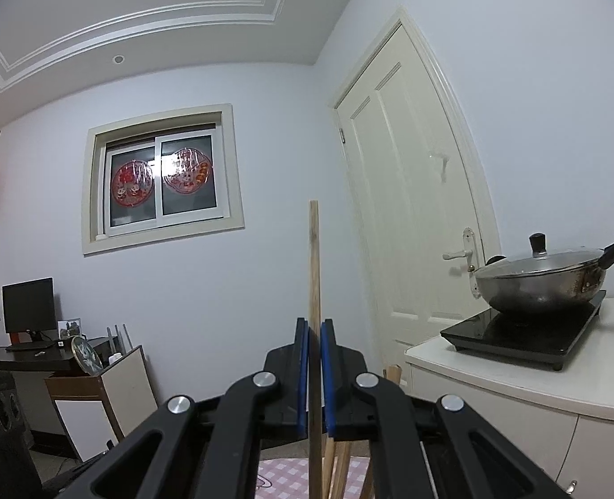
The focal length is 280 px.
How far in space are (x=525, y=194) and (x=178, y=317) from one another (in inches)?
63.80

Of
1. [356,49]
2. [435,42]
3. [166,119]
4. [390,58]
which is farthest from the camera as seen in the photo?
[166,119]

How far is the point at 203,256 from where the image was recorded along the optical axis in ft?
4.720

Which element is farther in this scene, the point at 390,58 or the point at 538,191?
the point at 390,58

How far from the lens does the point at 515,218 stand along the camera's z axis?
658 mm

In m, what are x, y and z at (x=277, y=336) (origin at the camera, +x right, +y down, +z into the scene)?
(-0.165, 0.479, 1.477)

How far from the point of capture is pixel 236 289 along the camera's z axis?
145.6cm

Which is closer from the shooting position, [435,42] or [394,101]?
[435,42]

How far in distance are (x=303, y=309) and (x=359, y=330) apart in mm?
369

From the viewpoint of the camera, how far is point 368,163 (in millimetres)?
1421

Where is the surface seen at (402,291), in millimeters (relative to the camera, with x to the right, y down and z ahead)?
(471, 209, 1299)

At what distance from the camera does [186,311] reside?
137.1 cm

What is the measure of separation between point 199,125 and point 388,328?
171.5 cm

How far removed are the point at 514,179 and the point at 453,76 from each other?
1.439ft

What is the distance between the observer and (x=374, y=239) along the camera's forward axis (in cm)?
148.5

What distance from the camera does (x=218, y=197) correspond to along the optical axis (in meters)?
1.561

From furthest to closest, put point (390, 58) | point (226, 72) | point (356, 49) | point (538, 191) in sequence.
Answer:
point (226, 72), point (356, 49), point (390, 58), point (538, 191)

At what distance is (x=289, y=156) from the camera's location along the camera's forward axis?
161.9 centimetres

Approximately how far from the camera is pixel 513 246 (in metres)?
0.679

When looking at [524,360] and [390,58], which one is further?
[390,58]

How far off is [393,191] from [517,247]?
2.278 feet

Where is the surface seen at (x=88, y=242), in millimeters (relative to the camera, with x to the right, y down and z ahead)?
(-1285, -47, 1243)

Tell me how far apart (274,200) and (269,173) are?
169 mm
